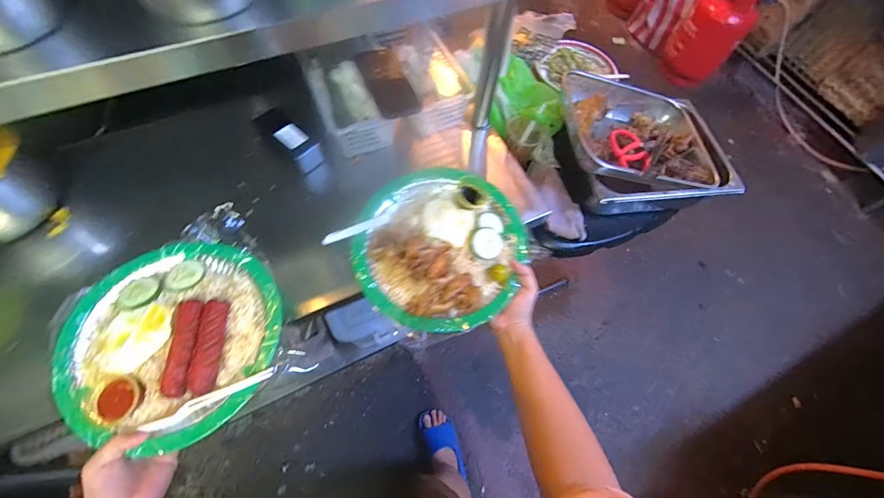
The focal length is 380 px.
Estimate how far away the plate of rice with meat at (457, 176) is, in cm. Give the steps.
Opposite edges: (349, 249), (526, 249)
Actual size ≈ 26.1 cm
Size in pixels = 526 - 349 = 177 px
Distance from the camera = focal length * actual size / size in pixels = 380 * 26.1 / 177 = 56.0 cm
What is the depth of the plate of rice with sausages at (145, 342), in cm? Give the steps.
Opposite edges: (52, 348), (278, 346)
Actual size ≈ 28.0 cm
Size in pixels = sqrt((278 - 52)^2 + (348 - 346)^2) = 226 px
Distance from the camera = focal length * actual size / size in pixels = 380 * 28.0 / 226 = 47.1 cm
